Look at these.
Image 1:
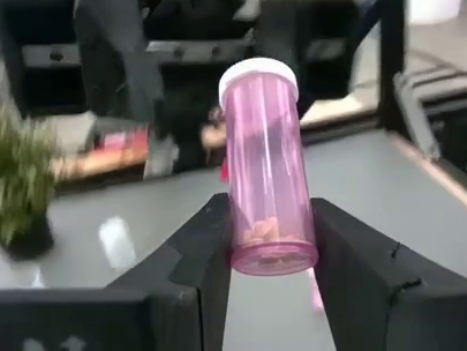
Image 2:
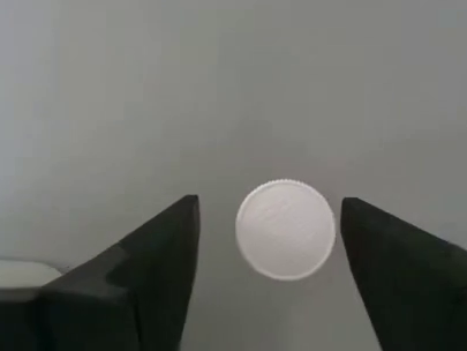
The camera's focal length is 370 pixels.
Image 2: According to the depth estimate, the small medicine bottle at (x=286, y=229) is 0.09 metres from the camera.
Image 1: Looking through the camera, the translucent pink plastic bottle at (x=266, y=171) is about 0.10 metres away.
